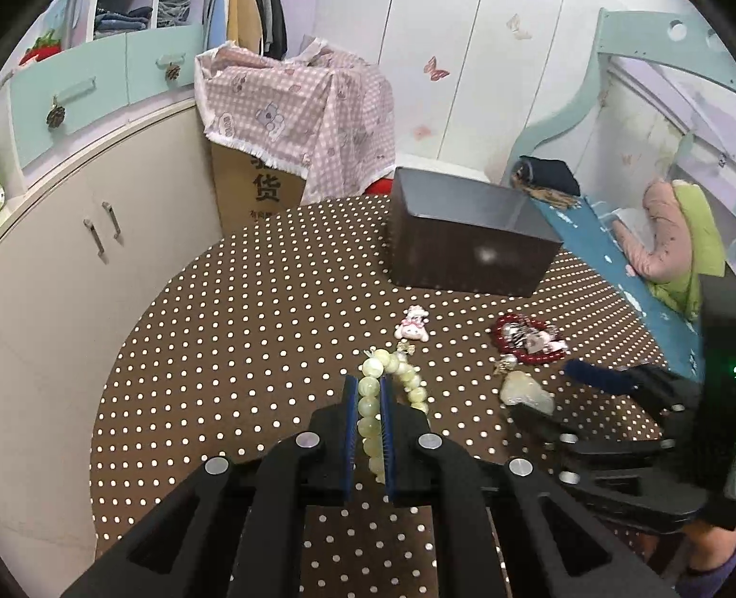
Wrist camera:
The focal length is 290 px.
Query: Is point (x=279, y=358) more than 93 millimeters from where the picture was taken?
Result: yes
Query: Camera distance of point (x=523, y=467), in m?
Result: 0.058 meters
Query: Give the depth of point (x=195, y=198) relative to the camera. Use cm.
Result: 84.5 centimeters
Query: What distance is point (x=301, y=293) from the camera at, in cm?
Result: 23.0 centimeters
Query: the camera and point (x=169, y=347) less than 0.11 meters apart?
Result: no
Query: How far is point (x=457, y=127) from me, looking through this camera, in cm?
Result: 131.2 centimeters
